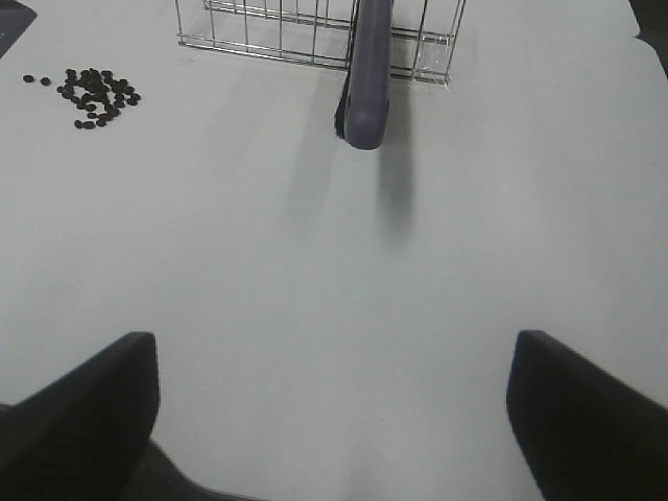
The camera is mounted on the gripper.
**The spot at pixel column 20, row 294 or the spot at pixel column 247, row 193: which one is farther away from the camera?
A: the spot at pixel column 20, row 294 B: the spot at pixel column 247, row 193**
B

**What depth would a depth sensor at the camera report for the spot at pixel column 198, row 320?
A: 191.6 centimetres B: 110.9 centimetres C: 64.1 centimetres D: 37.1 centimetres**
D

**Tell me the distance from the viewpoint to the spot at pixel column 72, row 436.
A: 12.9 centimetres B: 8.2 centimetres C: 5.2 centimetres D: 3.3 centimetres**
B

